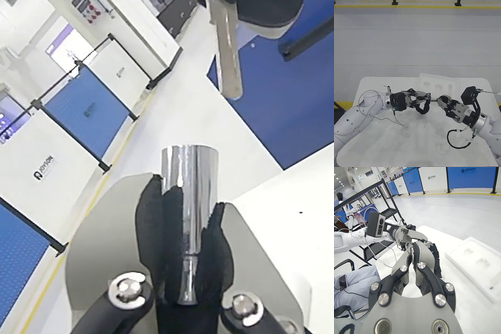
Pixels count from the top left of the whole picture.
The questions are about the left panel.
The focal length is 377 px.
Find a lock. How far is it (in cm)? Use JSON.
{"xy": [186, 214], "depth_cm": 12.3}
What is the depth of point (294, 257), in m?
0.529
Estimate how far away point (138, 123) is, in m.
5.517
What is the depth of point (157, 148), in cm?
386.6
